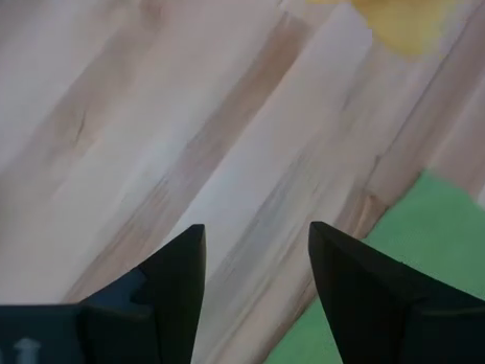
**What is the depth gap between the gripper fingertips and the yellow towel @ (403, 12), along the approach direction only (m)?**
0.211 metres

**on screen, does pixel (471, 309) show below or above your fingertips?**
below

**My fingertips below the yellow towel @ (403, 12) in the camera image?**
yes

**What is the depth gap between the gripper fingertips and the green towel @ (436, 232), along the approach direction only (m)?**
0.124 metres

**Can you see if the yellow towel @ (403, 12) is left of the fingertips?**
no

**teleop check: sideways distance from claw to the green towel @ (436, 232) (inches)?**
5.8 inches to the right

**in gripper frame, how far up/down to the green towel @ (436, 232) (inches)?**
2.6 inches down

